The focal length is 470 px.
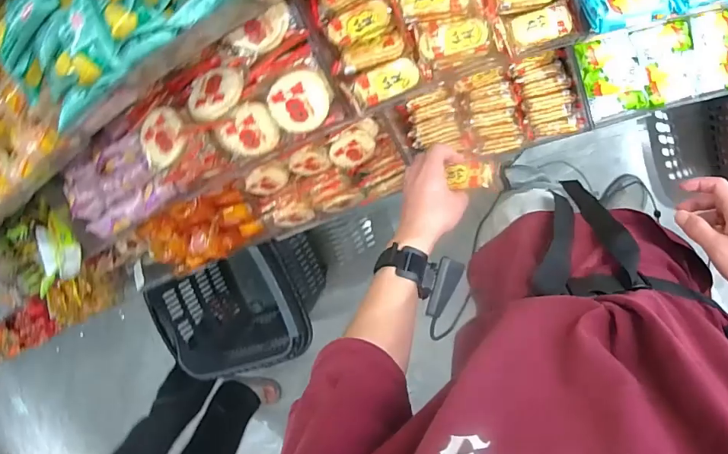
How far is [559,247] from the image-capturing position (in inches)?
17.48

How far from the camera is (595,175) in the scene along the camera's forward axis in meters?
1.223

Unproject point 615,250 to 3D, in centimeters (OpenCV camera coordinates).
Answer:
(25.6, 2.2, 43.0)

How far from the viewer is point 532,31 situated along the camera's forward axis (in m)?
0.460

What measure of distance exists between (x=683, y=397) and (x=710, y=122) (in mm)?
1059

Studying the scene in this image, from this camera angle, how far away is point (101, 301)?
1095 millimetres

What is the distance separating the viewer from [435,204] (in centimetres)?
55.1

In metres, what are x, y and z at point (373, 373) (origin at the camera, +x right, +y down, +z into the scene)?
(0.005, 0.127, 0.393)

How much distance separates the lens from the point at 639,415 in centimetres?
24.4

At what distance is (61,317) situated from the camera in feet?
3.713

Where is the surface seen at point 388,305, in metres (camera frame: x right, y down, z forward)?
(0.024, 0.081, 0.476)

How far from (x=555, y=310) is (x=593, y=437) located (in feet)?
0.469

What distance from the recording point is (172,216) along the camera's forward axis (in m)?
0.882

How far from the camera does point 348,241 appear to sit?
1.577 m
